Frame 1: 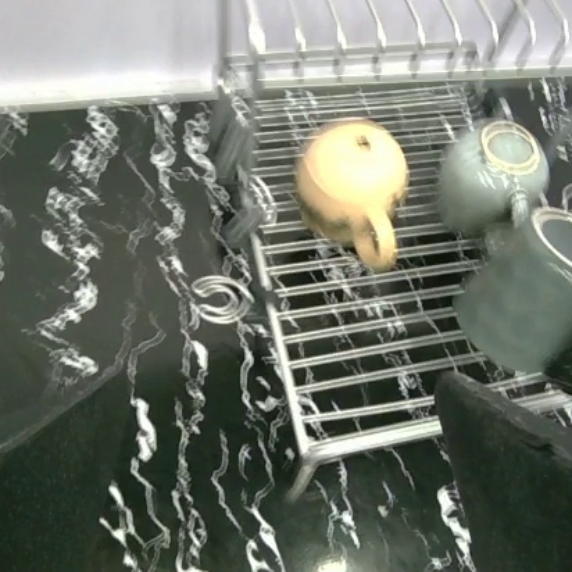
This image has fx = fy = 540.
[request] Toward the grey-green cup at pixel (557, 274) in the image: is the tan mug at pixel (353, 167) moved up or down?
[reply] down
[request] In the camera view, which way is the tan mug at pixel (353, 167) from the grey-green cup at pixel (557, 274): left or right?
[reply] left
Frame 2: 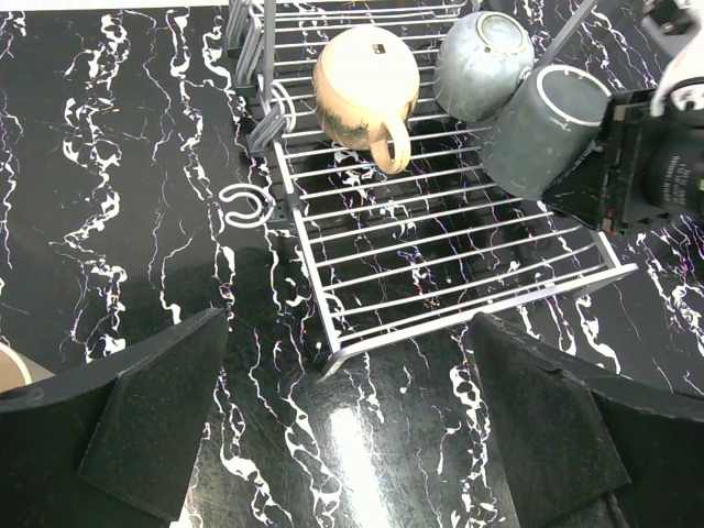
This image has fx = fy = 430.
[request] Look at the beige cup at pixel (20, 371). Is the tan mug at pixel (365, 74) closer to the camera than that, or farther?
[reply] farther
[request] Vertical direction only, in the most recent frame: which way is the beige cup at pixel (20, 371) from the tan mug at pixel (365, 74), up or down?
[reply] down
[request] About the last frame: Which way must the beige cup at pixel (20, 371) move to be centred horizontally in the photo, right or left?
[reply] right
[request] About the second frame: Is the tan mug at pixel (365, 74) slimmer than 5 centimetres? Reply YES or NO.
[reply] NO.
